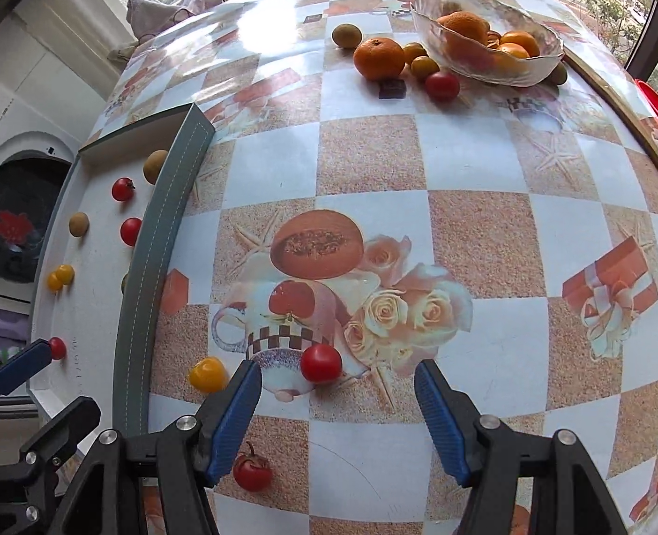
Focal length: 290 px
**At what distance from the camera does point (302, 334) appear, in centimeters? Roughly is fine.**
about 15 cm

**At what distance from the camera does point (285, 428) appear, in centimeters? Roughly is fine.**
about 14 cm

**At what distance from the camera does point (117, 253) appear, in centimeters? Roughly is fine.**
about 20 cm

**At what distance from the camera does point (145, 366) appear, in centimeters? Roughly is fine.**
about 16 cm

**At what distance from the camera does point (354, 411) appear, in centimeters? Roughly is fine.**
about 13 cm

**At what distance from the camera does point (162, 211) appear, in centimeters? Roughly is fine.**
about 17 cm

